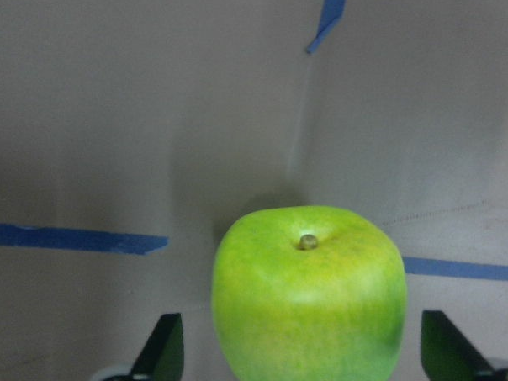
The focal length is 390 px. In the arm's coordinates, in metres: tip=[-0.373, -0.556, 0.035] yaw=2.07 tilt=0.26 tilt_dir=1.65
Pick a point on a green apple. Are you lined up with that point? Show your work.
Green apple: pixel (310, 286)
Going straight down, the gripper lands at: (299, 320)
Gap right in the picture ≈ 0.000 m
Gap up in the picture ≈ 0.024 m
Picture right, in the arm's axes = (cos(yaw), sin(yaw)) = (cos(2.07), sin(2.07)) = (-0.479, 0.878)
Picture up, in the arm's axes = (-sin(yaw), cos(yaw)) = (-0.878, -0.479)
Move = gap right × picture right + gap up × picture up = 0.000 × (-0.479, 0.878) + 0.024 × (-0.878, -0.479) = (-0.021, -0.011) m
Target = tip + move = (-0.373, -0.556) + (-0.021, -0.011) = (-0.394, -0.567) m
Distance to move = √((-0.021)² + (-0.011)²) = 0.024 m
Lined up (within 0.02 m)? 0.024 ≥ 0.02, so no
